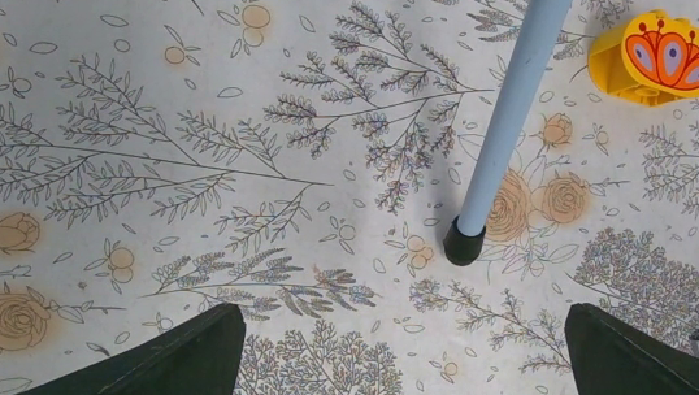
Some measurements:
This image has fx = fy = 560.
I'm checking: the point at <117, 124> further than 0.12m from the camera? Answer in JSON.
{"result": true}
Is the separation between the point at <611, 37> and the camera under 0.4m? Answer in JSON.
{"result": true}
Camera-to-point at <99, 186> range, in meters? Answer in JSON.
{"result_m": 0.271}
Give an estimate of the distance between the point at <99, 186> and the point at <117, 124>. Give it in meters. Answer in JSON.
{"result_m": 0.030}
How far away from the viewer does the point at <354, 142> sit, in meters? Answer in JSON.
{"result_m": 0.290}
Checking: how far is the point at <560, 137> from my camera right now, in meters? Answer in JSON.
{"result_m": 0.309}
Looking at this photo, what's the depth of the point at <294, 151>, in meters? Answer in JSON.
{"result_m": 0.285}
